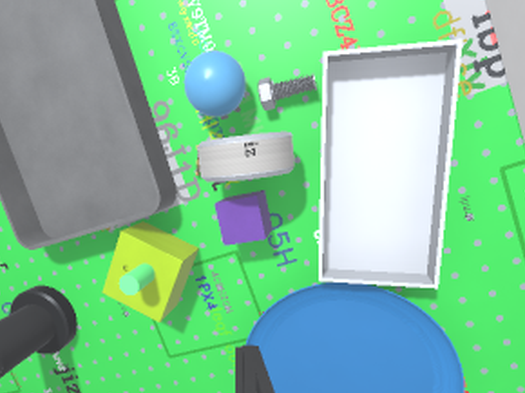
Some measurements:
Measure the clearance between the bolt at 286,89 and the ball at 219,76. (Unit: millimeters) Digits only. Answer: 11
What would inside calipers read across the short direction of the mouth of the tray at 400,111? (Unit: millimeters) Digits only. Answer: 97
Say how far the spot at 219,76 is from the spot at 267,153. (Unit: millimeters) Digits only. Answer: 80
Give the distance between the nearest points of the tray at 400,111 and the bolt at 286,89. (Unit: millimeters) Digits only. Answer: 6
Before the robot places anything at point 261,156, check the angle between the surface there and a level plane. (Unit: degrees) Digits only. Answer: 30
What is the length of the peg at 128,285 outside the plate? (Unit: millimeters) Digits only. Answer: 34
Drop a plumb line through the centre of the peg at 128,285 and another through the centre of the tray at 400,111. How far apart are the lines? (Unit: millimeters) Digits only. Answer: 246
